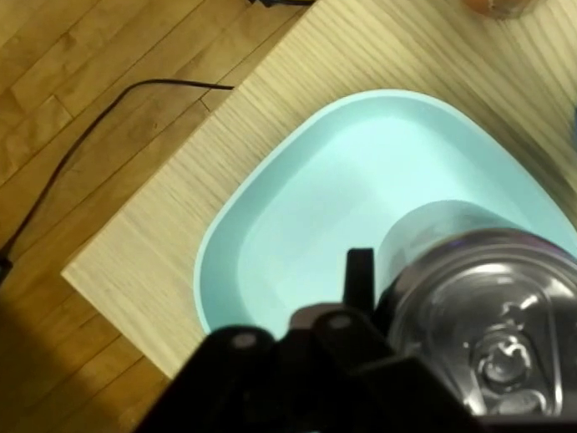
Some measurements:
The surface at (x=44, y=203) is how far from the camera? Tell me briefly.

It's 1190 millimeters away.

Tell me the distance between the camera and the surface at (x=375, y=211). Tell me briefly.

Depth: 338 millimeters.

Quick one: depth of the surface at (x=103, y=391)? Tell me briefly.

Depth: 1250 millimeters.

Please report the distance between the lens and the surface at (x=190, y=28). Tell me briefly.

It's 1066 millimeters away.

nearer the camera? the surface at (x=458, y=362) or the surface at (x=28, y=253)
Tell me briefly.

Closer: the surface at (x=458, y=362)

